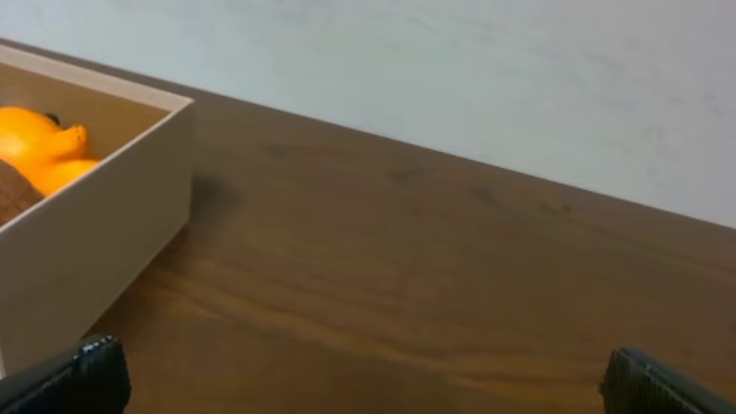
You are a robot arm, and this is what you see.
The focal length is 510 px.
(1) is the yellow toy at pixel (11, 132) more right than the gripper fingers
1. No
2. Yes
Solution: 1
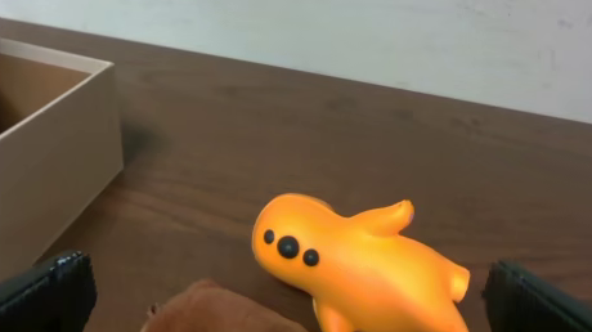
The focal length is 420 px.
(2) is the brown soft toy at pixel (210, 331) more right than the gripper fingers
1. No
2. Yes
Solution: 1
